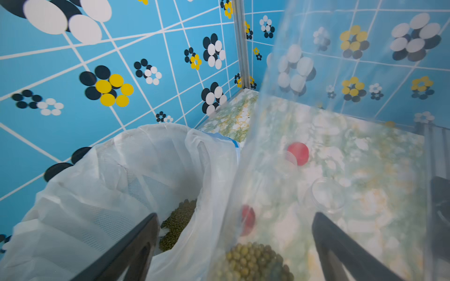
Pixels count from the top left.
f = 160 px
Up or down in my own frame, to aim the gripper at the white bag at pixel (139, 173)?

down

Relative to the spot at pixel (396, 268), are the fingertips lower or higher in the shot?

higher

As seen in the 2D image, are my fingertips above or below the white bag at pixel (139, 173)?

below

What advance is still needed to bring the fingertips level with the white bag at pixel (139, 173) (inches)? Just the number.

7.8

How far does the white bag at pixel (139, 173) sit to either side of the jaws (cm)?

19.8 to the left

